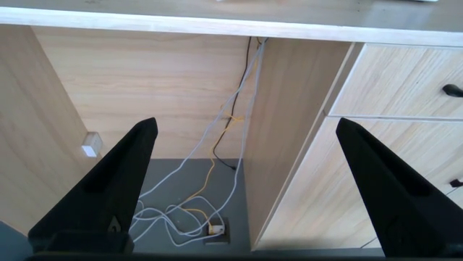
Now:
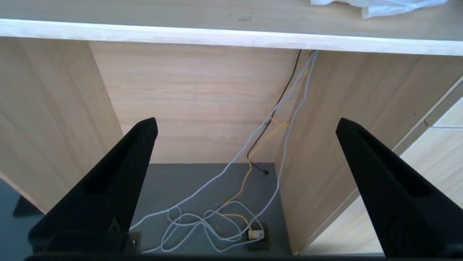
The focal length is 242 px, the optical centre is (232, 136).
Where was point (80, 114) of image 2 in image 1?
[23, 106]
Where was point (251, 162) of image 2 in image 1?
[217, 158]
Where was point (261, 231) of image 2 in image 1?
[222, 226]
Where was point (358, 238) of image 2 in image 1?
[308, 233]
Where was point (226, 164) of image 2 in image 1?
[193, 160]
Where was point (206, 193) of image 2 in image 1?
[171, 188]
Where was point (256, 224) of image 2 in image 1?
[217, 219]
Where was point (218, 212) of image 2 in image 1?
[180, 206]
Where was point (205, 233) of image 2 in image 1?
[165, 228]
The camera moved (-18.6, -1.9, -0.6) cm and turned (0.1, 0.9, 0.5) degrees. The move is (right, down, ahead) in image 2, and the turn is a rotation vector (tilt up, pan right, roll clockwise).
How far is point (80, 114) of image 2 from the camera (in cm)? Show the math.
Match in image 1: (23, 106)
Lens distortion: small
Without the rotation = (23, 106) rotated by (-0.1, -0.9, -0.5) degrees = (16, 108)
Disparity in x = 16 - 80 = -64 px
Pixels from centre = 16 - 232 = -216 px
Depth = (focal length * move right - pixels from centre * move ahead) / disparity = (242 * (-18.6) - (-216) * (-0.6)) / (-64) = (-4501.2 - 129.6) / (-64) = -4630.8 / (-64) = 72.4 cm
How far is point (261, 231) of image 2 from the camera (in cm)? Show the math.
Match in image 1: (222, 226)
Lens distortion: small
Without the rotation = (222, 226) rotated by (-0.1, -0.9, -0.5) degrees = (219, 227)
Disparity in x = 219 - 261 = -42 px
Pixels from centre = 219 - 232 = -13 px
Depth = (focal length * move right - pixels from centre * move ahead) / disparity = (242 * (-18.6) - (-13) * (-0.6)) / (-42) = (-4501.2 - 7.8) / (-42) = -4509 / (-42) = 107.4 cm
